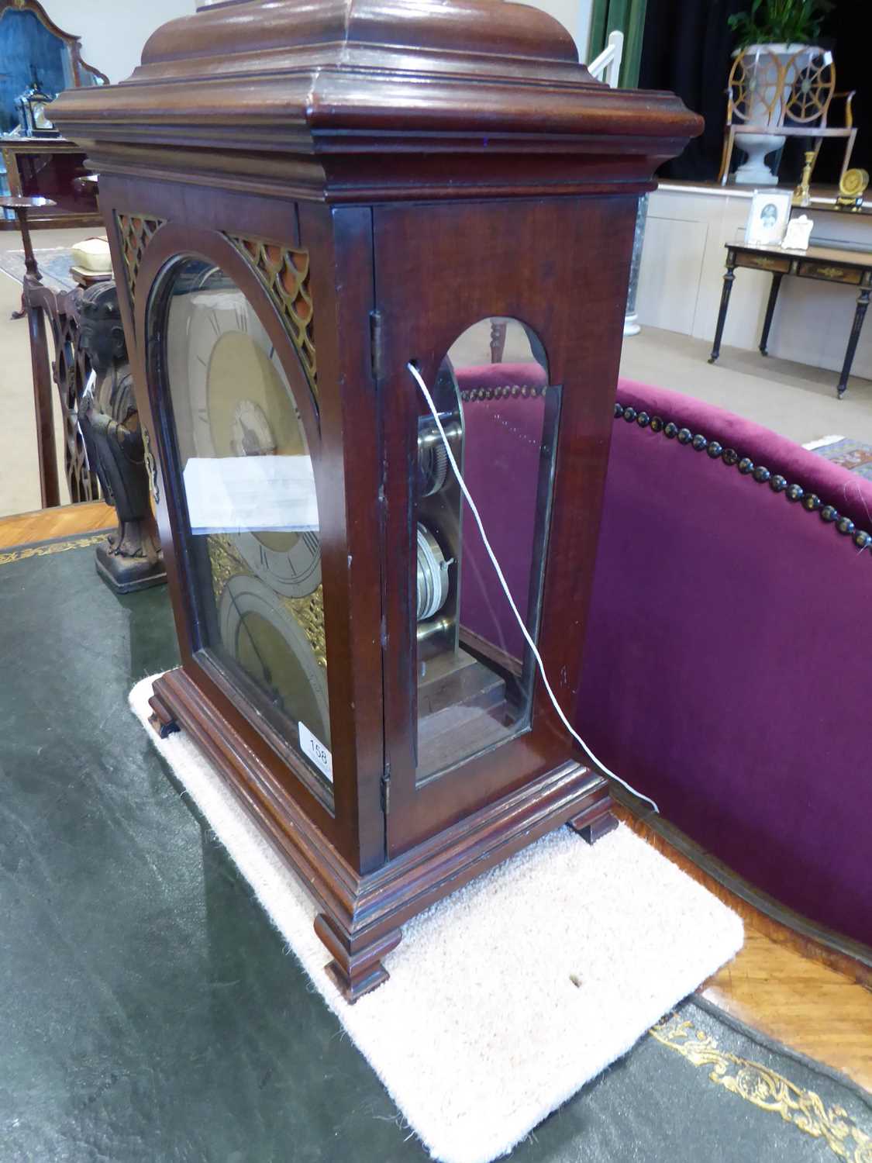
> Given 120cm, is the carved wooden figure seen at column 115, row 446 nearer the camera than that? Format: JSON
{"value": true}
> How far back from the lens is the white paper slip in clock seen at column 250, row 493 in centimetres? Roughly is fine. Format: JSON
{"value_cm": 54}
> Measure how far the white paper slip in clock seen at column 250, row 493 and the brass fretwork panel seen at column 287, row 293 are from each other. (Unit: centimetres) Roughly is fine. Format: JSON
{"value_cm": 14}
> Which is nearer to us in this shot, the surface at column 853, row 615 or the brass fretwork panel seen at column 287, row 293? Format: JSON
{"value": "brass fretwork panel seen at column 287, row 293"}
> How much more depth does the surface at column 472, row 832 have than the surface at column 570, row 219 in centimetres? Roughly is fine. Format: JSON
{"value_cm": 10}
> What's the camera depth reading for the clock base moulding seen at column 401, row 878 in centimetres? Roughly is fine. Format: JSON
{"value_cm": 52}
